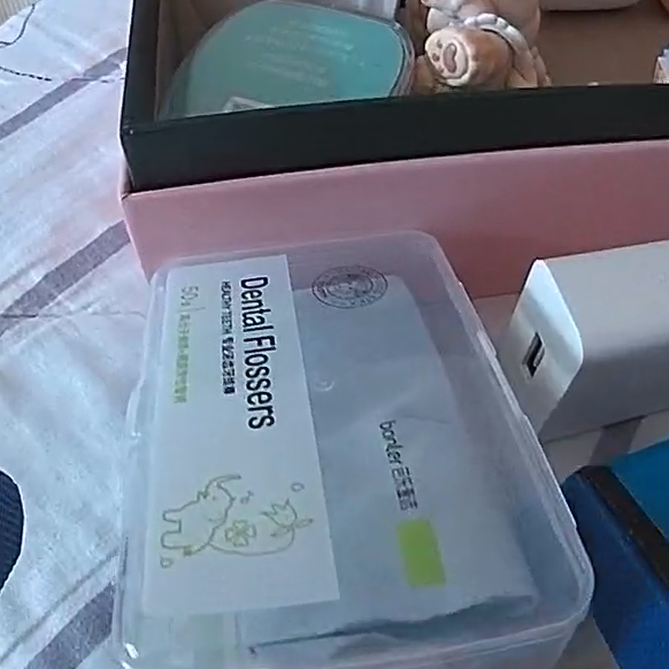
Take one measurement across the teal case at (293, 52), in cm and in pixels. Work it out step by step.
Real size ≈ 5.4 cm
Opposite edges: (183, 63), (408, 41)
Size in pixels = √((408 − 183)² + (63 − 41)²) = 226 px
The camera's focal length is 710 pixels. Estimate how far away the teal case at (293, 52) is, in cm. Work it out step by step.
Distance from the camera = focal length × real size ÷ size in pixels = 710 × 5.4 ÷ 226 = 17.0 cm
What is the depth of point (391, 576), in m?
0.079
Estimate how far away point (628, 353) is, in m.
0.116
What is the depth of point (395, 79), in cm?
15.6
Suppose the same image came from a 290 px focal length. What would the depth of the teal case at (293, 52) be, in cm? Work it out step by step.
Distance from the camera = focal length × real size ÷ size in pixels = 290 × 5.4 ÷ 226 = 6.9 cm
